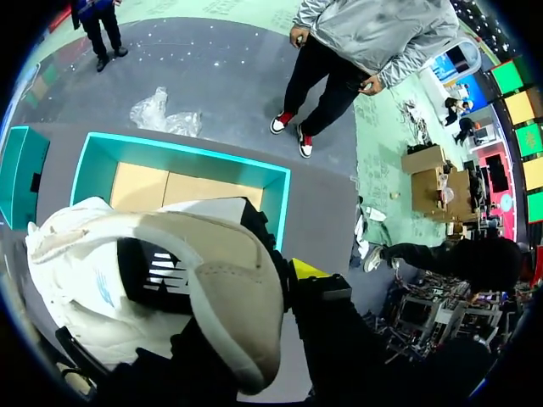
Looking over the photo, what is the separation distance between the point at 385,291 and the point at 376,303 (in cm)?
17.3

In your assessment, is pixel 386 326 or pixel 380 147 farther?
pixel 380 147

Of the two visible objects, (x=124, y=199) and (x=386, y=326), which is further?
(x=386, y=326)

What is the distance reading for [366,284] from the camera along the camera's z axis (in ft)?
4.584

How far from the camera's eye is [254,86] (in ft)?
4.222

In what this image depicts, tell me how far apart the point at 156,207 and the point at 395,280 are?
86.87 inches

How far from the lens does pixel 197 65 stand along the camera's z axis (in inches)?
45.32

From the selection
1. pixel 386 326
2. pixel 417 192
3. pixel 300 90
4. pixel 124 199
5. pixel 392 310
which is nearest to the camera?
pixel 124 199

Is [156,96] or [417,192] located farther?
[417,192]

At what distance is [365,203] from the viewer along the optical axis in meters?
1.468

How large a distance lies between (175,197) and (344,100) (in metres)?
0.873

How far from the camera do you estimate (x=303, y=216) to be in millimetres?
430

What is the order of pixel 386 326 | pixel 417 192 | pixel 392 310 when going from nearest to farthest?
1. pixel 386 326
2. pixel 392 310
3. pixel 417 192

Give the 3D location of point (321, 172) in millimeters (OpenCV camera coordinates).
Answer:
(120, -60, 461)

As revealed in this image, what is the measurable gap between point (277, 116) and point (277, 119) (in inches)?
1.11

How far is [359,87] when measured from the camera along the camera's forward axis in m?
0.659

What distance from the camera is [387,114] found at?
5.909 feet

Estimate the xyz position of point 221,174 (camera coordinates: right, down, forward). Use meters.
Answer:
(-0.099, -0.038, 0.316)

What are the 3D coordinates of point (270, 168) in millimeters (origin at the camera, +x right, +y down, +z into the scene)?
(-8, -40, 265)

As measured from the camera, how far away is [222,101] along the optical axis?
1.185 meters

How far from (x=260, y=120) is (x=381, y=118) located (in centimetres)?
149.5

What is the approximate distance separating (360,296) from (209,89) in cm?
221.5

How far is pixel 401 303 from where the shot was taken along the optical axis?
3.991 feet
